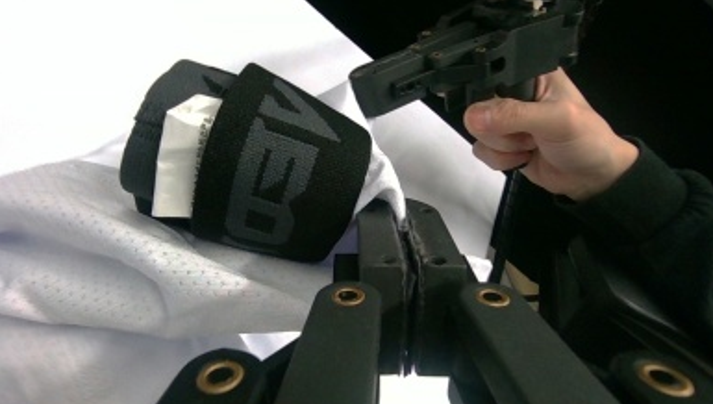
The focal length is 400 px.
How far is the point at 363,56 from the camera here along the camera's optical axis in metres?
0.421

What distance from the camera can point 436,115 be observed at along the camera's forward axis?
0.435m

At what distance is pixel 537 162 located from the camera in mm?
284

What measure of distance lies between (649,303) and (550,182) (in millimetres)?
122

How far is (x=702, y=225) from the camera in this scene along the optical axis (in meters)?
0.280

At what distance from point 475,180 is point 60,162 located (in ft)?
1.076

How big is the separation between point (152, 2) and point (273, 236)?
25.6 cm

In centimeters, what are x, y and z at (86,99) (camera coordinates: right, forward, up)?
(-13.0, 19.4, 4.9)

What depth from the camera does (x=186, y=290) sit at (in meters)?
0.096

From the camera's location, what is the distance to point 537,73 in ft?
0.723

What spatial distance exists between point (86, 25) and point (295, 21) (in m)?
0.196

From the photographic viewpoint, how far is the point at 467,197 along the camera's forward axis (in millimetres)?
360

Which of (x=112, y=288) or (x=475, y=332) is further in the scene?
(x=112, y=288)

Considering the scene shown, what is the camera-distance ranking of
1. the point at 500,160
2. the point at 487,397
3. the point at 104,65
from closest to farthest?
the point at 487,397, the point at 104,65, the point at 500,160

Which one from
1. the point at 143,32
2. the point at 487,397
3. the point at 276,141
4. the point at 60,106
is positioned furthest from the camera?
the point at 143,32

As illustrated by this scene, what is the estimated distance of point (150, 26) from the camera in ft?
0.837

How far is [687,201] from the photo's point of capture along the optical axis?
0.937 feet

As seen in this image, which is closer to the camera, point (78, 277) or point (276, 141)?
point (276, 141)

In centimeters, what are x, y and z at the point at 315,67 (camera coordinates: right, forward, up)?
(-3.5, 34.6, 11.5)

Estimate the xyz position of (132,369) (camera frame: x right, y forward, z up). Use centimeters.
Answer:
(-7.8, 14.0, -5.9)

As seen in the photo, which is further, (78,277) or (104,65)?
(104,65)

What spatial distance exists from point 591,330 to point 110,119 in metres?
0.395
